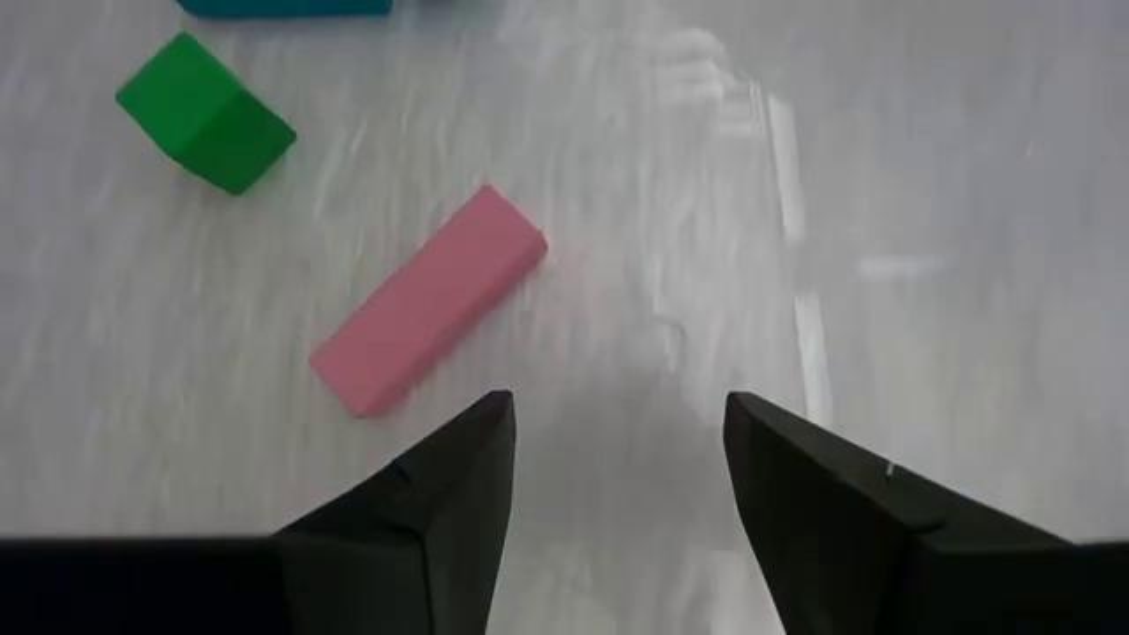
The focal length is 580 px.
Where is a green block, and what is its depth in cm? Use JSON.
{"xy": [186, 99], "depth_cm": 16.2}
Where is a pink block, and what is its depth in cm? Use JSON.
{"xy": [477, 258], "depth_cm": 16.5}
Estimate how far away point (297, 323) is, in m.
0.185
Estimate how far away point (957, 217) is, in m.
0.165
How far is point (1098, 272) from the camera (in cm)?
15.9
